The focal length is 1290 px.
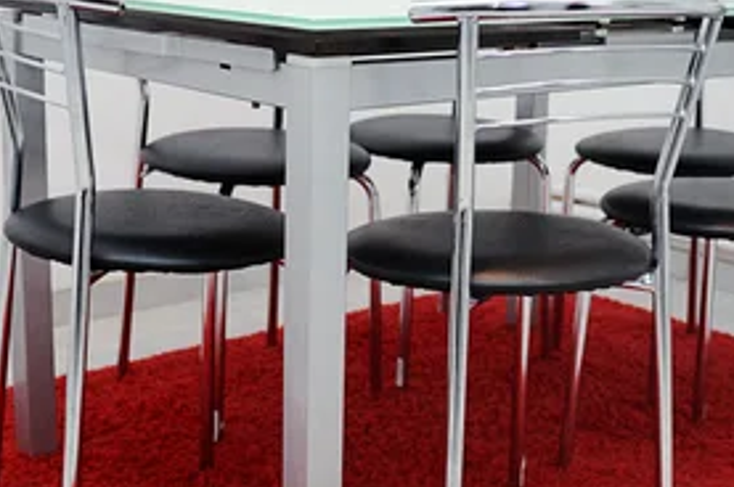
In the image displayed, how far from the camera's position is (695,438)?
240 cm

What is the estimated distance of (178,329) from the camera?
3.00 metres

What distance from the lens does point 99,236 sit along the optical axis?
1.76 m

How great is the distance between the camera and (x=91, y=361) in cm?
276

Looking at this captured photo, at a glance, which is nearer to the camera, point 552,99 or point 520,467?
point 520,467

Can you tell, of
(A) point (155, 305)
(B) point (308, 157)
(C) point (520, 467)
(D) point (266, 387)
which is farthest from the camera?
(A) point (155, 305)

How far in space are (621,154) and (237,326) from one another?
40.3 inches

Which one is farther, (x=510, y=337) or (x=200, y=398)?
(x=510, y=337)

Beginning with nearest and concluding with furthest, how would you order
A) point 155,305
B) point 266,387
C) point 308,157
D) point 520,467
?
point 308,157, point 520,467, point 266,387, point 155,305

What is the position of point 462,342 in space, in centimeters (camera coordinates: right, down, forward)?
(12, 12, 159)

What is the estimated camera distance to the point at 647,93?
11.9 feet

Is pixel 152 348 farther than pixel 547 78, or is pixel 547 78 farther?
pixel 152 348

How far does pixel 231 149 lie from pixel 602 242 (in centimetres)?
94

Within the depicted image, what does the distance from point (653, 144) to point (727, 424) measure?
0.57 m

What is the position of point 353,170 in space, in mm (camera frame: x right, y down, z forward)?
(-25, -138, 2423)

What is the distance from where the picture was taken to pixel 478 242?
5.84 feet

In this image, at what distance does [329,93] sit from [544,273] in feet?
1.22

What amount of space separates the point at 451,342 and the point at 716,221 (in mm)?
638

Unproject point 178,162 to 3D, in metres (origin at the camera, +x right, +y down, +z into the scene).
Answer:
(-0.35, -0.15, 2.43)

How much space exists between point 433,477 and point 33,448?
0.69 metres

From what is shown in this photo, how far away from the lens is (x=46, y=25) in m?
2.01

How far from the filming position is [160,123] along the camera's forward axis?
3.14 m

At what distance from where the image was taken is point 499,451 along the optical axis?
7.59ft
